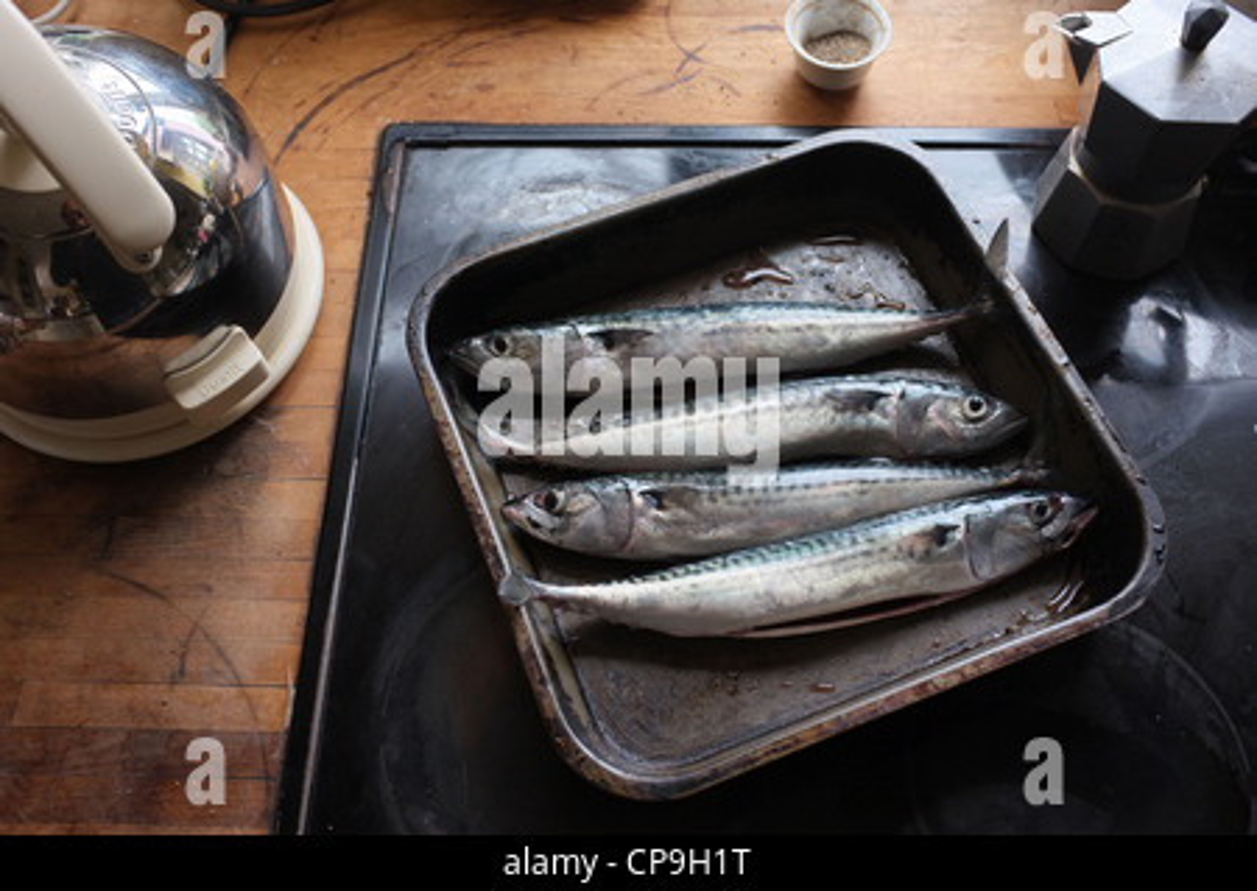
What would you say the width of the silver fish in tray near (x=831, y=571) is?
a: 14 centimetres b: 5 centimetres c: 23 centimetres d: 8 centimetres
b
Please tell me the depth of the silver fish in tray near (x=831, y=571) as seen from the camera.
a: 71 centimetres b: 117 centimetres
a
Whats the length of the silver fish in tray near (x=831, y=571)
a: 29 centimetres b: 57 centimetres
a
